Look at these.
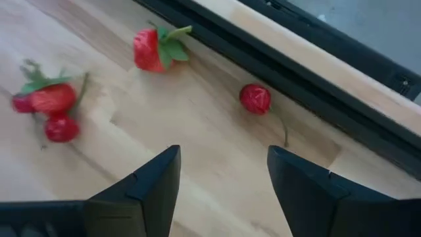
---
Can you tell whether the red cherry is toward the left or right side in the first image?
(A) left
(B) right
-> A
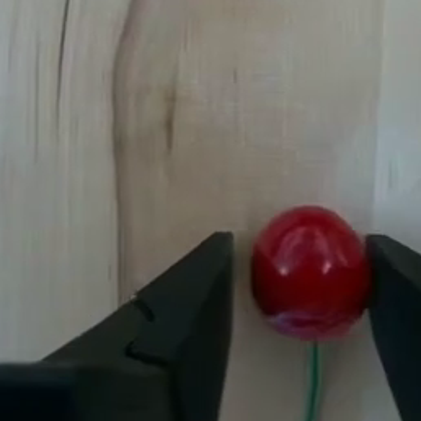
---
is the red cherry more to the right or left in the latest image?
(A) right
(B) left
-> A
